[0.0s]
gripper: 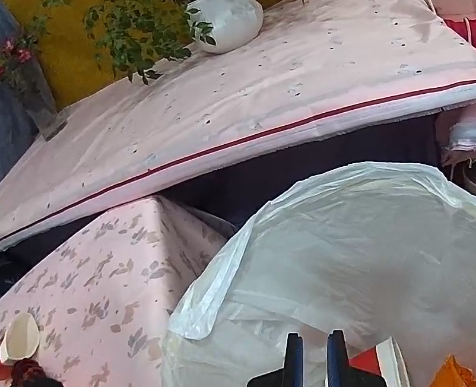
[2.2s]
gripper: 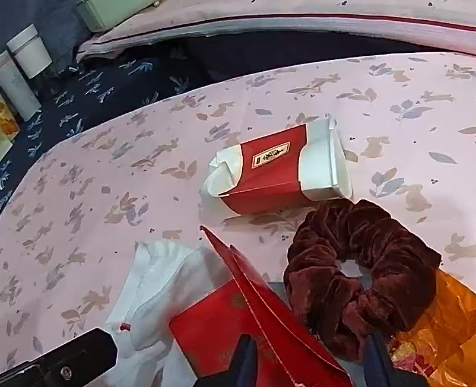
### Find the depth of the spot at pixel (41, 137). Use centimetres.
66.1 centimetres

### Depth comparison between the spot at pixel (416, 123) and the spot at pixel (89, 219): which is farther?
The spot at pixel (89, 219)

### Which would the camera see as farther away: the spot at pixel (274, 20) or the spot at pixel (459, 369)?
The spot at pixel (274, 20)

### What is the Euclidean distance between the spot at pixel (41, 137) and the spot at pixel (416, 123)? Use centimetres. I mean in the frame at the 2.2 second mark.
67.2 centimetres

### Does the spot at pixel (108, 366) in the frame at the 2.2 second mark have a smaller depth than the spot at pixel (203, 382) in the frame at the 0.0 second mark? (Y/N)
Y

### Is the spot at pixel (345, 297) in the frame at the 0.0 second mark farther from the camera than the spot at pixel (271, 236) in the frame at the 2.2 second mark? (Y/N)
Y

